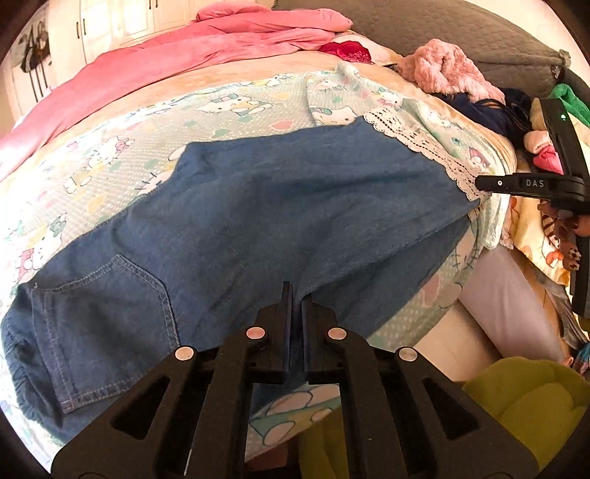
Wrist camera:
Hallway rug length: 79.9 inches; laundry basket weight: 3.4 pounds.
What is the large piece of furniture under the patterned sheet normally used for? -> It is normally used for sleeping or resting on.
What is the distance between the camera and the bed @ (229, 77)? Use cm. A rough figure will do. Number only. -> 45
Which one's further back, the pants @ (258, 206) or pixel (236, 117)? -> pixel (236, 117)
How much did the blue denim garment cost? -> The photo can't show its price.
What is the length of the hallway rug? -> 79.9 inches
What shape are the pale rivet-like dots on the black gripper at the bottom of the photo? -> Round
